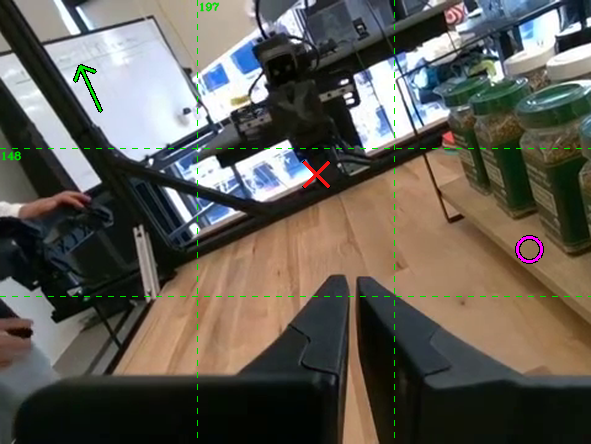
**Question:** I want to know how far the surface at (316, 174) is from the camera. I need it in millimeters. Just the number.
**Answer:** 753

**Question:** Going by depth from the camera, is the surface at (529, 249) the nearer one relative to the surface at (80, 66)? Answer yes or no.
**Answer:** yes

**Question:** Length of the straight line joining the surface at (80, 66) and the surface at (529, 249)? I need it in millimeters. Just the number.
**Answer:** 3167

